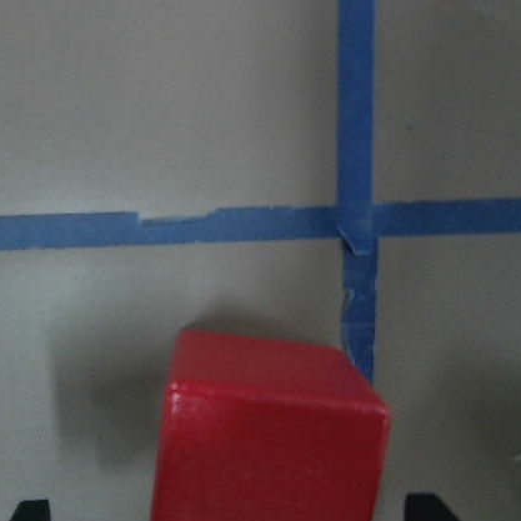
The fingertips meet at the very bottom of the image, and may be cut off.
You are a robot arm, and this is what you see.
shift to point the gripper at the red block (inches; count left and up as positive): [-0.3, +1.1]
